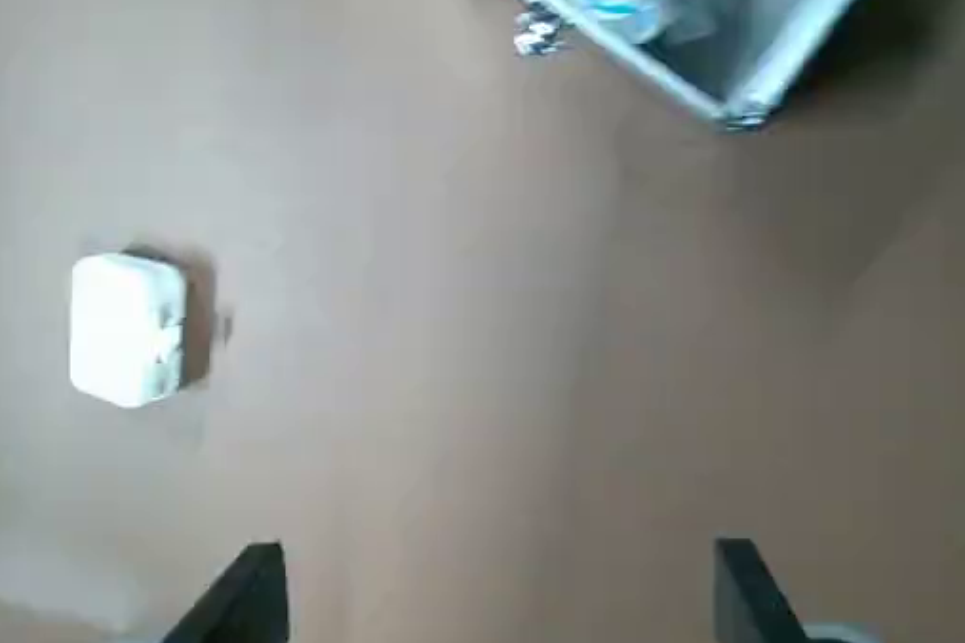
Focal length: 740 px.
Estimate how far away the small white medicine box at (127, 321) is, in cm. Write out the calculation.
Physical span ≈ 12.0 cm
Opposite edges: (126, 408), (129, 254)
Span in the image = √((129 − 126)² + (408 − 254)²) = 154 px
Distance = focal length × physical span ÷ span in the image = 740 × 12.0 ÷ 154 = 57.7 cm
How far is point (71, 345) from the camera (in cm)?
60.7
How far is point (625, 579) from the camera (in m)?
0.56
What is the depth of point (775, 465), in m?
0.53
